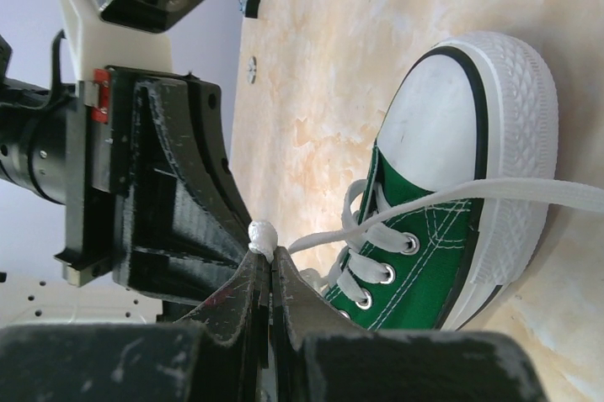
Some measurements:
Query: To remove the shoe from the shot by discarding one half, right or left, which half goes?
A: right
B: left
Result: A
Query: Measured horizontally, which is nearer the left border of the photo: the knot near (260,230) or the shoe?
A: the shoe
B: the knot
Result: B
